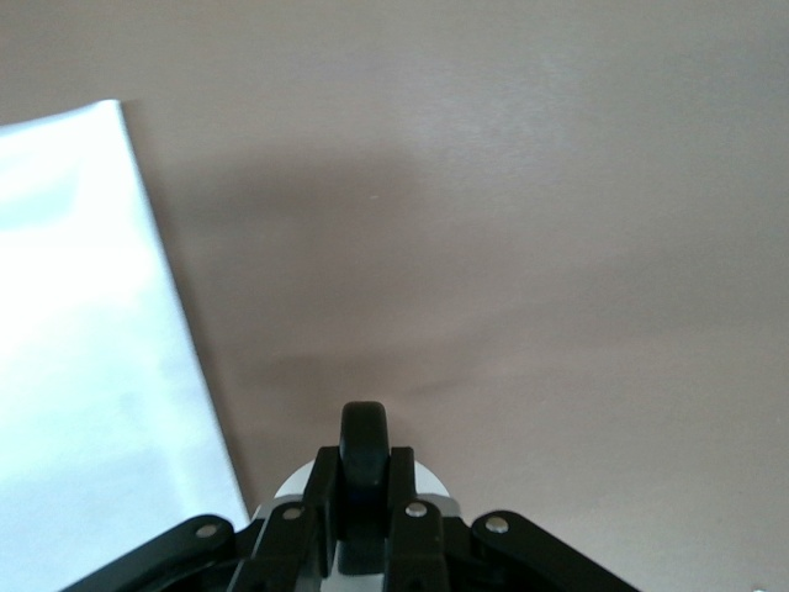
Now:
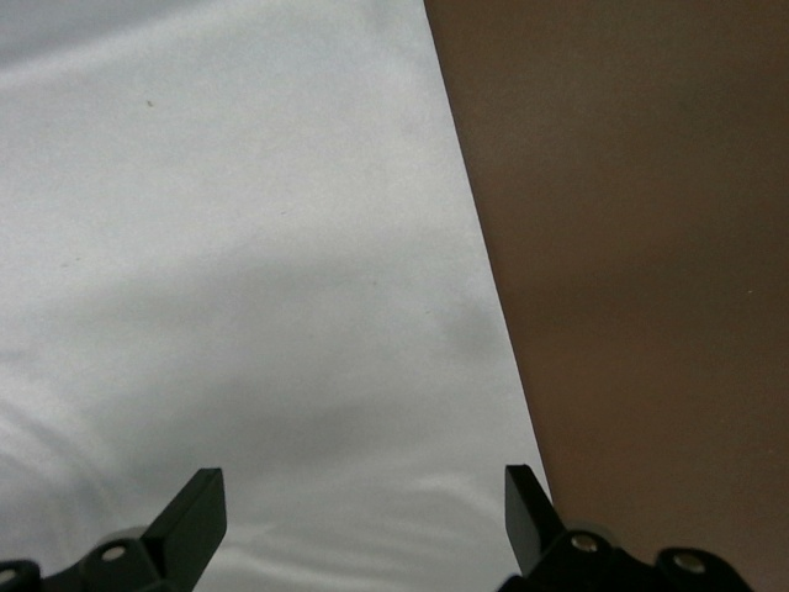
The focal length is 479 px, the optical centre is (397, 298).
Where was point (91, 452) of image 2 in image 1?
out of view
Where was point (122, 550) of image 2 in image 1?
on the gripper
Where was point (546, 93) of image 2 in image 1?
[286, 345]
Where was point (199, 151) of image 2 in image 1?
out of view
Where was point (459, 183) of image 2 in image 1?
[201, 416]
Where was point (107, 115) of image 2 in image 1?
out of view
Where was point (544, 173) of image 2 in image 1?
[285, 414]
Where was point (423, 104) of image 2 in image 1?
[163, 346]
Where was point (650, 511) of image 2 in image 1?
out of view
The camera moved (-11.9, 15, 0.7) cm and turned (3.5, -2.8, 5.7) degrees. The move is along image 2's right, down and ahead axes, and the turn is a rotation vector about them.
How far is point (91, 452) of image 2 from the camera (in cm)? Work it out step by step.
Same point in image 1: out of view, so can't triangulate
Depth by eye ≈ 28.3 cm
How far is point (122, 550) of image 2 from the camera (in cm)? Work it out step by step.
Same point in image 1: it moves with the camera, so can't triangulate
Depth by eye ≈ 10.3 cm
